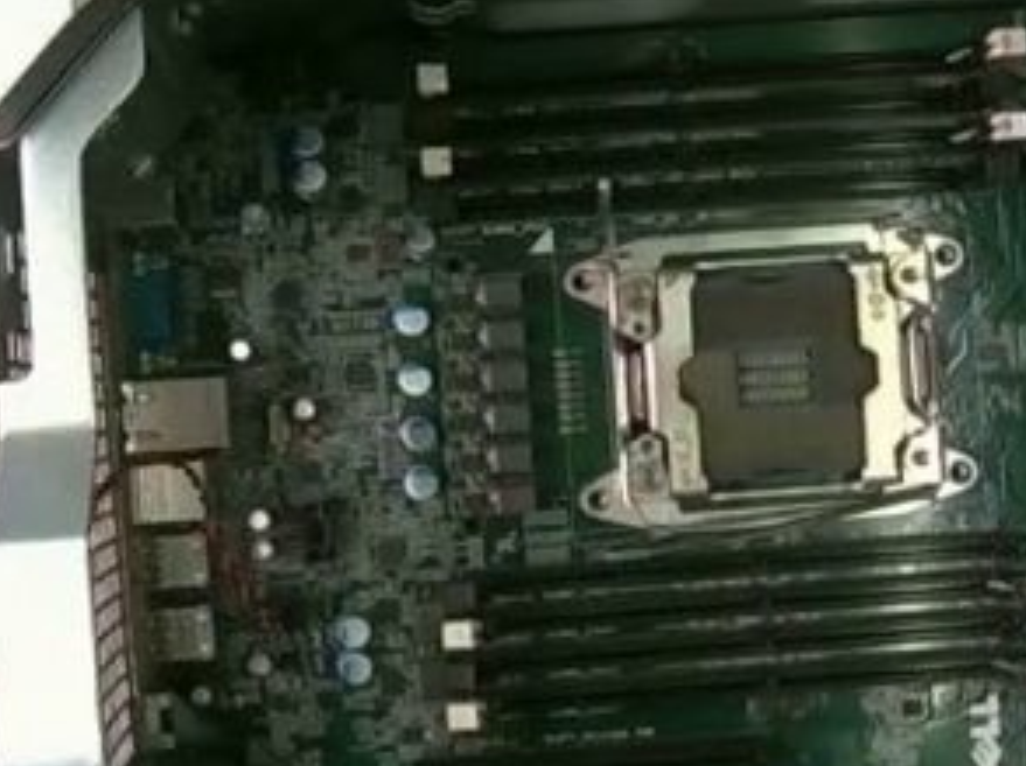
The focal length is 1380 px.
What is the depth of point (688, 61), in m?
0.351
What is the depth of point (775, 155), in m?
0.350
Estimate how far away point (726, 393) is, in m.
0.350
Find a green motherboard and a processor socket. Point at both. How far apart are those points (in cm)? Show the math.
Green motherboard: pixel (954, 736), depth ≈ 35.5 cm
Processor socket: pixel (768, 351), depth ≈ 35.1 cm
Offset across the image ≈ 11.1 cm
Depth offset = 35.5 - 35.1 = 0.4 cm
Total distance = √(offset across the image² + depth offset²) = √(11.1² + 0.4²) = 11.1 cm
